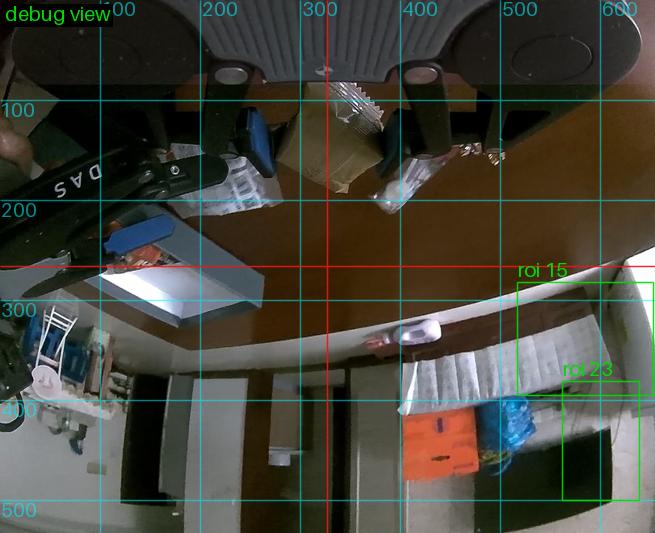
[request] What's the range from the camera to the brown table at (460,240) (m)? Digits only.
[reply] 0.3
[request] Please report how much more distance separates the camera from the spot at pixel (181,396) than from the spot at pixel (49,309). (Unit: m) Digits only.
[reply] 1.3
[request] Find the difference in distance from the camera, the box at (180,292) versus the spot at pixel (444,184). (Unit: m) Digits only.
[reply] 0.2
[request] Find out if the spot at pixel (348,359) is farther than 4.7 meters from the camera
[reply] no
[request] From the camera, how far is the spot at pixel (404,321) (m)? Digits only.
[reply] 1.8
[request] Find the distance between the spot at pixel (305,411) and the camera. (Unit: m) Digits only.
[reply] 3.8
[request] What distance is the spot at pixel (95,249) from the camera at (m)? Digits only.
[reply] 0.2
